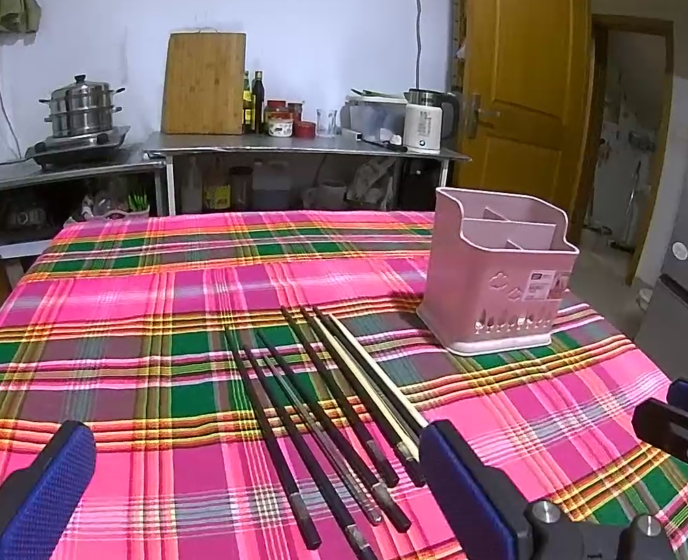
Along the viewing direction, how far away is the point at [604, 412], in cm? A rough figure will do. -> Roughly 34 cm.
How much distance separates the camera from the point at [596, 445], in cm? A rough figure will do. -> The point at [596, 445] sits about 30 cm away.
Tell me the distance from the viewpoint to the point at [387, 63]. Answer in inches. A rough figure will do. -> Roughly 69 in from the viewpoint.
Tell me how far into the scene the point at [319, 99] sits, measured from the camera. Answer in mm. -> Depth: 1723 mm.
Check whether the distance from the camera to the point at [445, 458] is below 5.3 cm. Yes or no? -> no
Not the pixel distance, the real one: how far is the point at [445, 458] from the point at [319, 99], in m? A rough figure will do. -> About 1.83 m.
